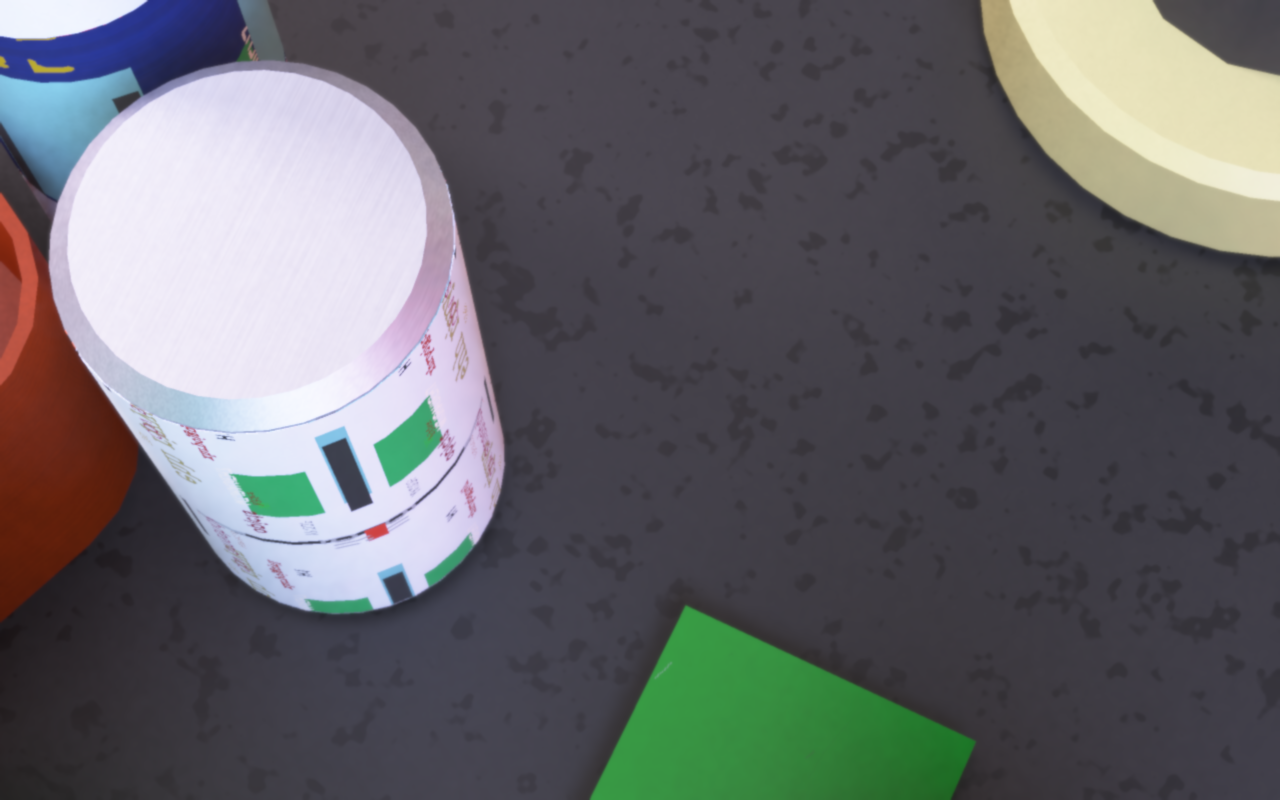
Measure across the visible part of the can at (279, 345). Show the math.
True size ≈ 6.6 cm
Endpoints: (140, 442), (455, 224)
Size in pixels = √((455 − 140)² + (442 − 224)²) = 383 px
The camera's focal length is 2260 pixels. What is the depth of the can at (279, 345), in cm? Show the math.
Depth = focal length × true size / size in pixels = 2260 × 6.6 / 383 = 38.9 cm
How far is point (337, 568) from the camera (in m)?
0.432
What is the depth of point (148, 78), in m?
0.407
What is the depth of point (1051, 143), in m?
0.492
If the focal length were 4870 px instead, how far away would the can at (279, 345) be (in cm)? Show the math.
Depth = focal length × true size / size in pixels = 4870 × 6.6 / 383 = 83.9 cm
